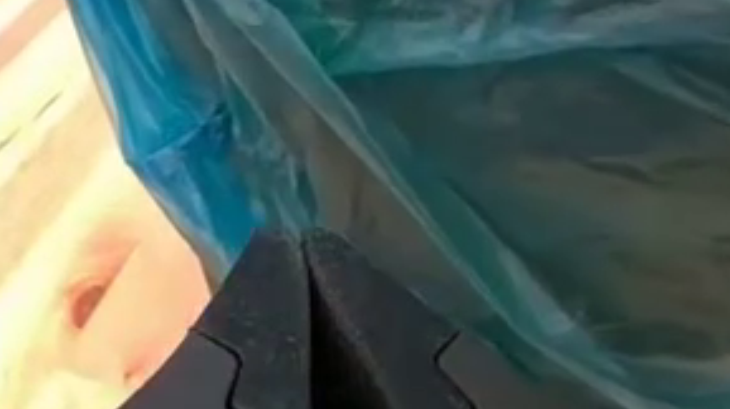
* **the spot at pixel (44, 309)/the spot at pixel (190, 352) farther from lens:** The spot at pixel (44, 309).
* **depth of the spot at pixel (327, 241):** 10.0 centimeters.
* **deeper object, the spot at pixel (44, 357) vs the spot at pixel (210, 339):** The spot at pixel (44, 357).
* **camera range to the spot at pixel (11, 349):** 33.1 centimeters.
